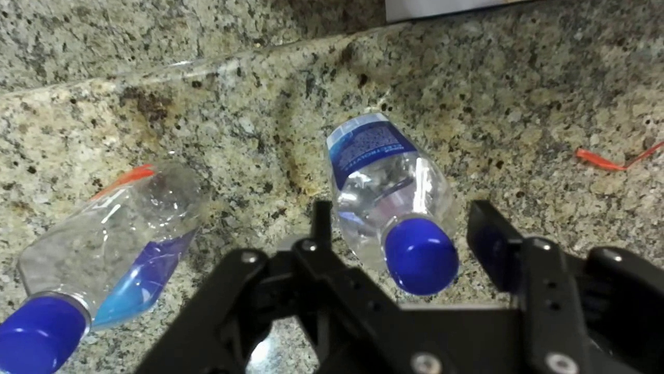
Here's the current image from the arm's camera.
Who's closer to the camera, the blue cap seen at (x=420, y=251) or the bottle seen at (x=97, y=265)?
Going with the blue cap.

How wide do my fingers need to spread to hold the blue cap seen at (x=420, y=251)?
Best guess: 2.8 cm.

